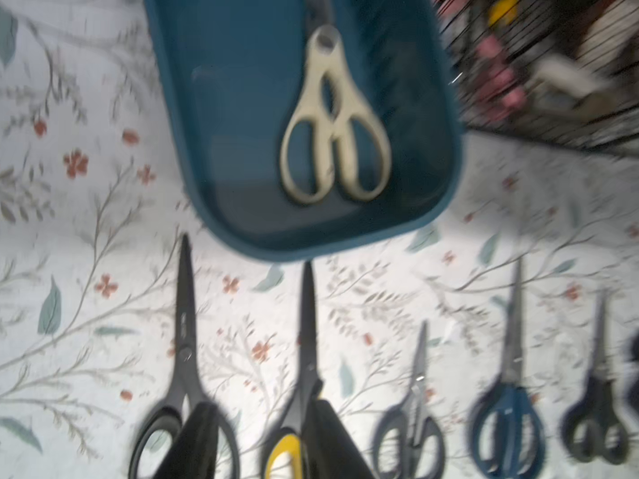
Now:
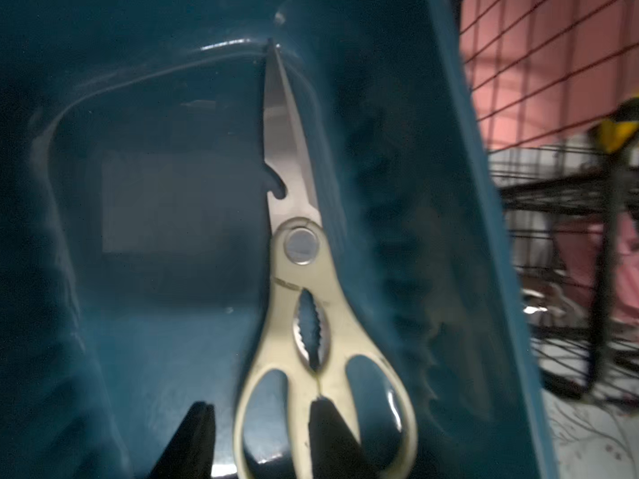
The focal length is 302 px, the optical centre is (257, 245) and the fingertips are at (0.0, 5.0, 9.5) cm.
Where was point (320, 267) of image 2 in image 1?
[335, 56]
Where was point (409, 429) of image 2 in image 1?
[385, 160]
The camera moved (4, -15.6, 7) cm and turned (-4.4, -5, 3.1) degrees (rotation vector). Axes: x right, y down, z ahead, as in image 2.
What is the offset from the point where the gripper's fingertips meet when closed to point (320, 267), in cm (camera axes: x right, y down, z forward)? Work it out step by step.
Match in image 1: (335, 56)
Lens distortion: small, but non-square pixels can throw off triangulation
Estimated depth: about 13.2 cm
Right of the camera = (x - centre x) * depth / focal length = (320 - 257) * 13.2 / 302 = 2.8 cm
Down from the camera = (y - centre y) * depth / focal length = (267 - 245) * 13.2 / 302 = 1.0 cm
From the fingertips = (right, down, depth) - fingertips = (2.8, 1.0, 13.2) - (0.0, 5.0, 9.5) = (2.8, -4.0, 3.7) cm
Between the fingers? no
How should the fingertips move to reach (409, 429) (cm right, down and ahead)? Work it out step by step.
Match in image 1: (385, 160)
Lens distortion: small
Without the rotation = (385, 160) rotated by (4.4, 5, -3.1) degrees = (415, 122)
Disparity in y = 122 - 429 = -307 px
Pixels from centre = 122 - 245 = -123 px
Depth = (focal length * move down - pixels from centre * move ahead) / disparity = (302 * (-15.6) - (-123) * 7) / (-307) = (-4711.2 - (-861)) / (-307) = -3850.2 / (-307) = 12.5 cm
Right of the camera: about 6.3 cm
Down from the camera: about 7.1 cm
From the fingertips = (right, down, depth) - fingertips = (6.3, 7.1, 12.5) - (0.0, 5.0, 9.5) = (6.3, 2.1, 3.0) cm
Between the fingers? no
